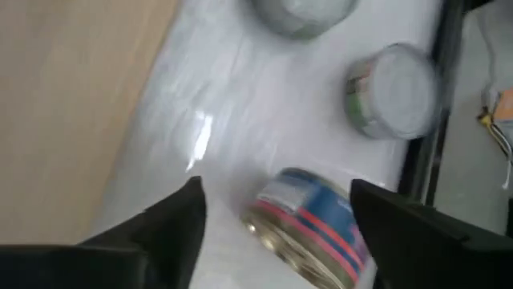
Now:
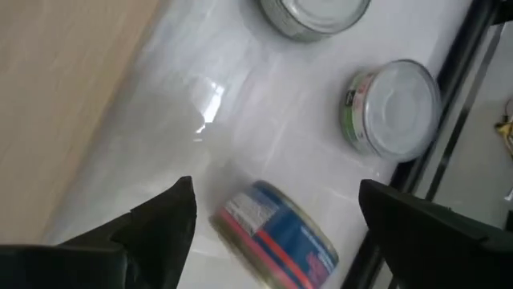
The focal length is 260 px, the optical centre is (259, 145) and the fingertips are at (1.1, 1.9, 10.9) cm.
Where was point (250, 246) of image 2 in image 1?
[291, 225]
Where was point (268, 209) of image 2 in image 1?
[303, 189]
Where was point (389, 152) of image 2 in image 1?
[400, 132]
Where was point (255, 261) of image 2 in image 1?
[298, 236]
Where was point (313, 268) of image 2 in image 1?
[354, 236]
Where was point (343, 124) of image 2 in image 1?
[349, 111]
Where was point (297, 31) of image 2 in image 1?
[298, 26]
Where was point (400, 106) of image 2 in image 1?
[402, 87]
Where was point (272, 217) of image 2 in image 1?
[308, 195]
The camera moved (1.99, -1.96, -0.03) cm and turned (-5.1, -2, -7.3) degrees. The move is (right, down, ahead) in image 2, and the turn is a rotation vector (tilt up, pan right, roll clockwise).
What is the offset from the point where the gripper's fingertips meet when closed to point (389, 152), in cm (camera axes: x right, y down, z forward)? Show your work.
Match in image 1: (400, 132)
Lens distortion: small
With the camera's turn undone = (400, 132) rotated by (5.1, 2, 7.3) degrees = (415, 127)
Disparity in x = 415 - 389 = 26 px
Pixels from centre = 415 - 259 = 156 px
Depth = (focal length · move right - pixels from centre · move ahead) / disparity = (260 · 1.99 - 156 · (-0.03)) / 26 = (517.4 - (-4.68)) / 26 = 522.08 / 26 = 20.1 cm
Right of the camera ≈ 10.2 cm
Down from the camera ≈ 0.6 cm
From the fingertips = (right, down, depth) - fingertips = (10.2, 0.6, 20.1) - (1.1, 1.9, 10.9) = (9.1, -1.3, 9.2) cm
Between the fingers? no
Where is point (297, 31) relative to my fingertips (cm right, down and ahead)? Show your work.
Match in image 1: (298, 26)
Lens distortion: small
With the camera's turn undone = (298, 26) rotated by (5.1, 2, 7.3) degrees = (326, 3)
Disparity in x = 326 - 297 = 29 px
Pixels from centre = 326 - 259 = 67 px
Depth = (focal length · move right - pixels from centre · move ahead) / disparity = (260 · 1.99 - 67 · (-0.03)) / 29 = (517.4 - (-2.01)) / 29 = 519.41 / 29 = 17.9 cm
Right of the camera = (x - centre x) · depth / focal length = (297 - 259) · 17.9 / 260 = 2.6 cm
Down from the camera = (y - centre y) · depth / focal length = (31 - 145) · 17.9 / 260 = -7.8 cm
From the fingertips = (right, down, depth) - fingertips = (2.6, -7.8, 17.9) - (1.1, 1.9, 10.9) = (1.5, -9.7, 7.0) cm
Between the fingers? no
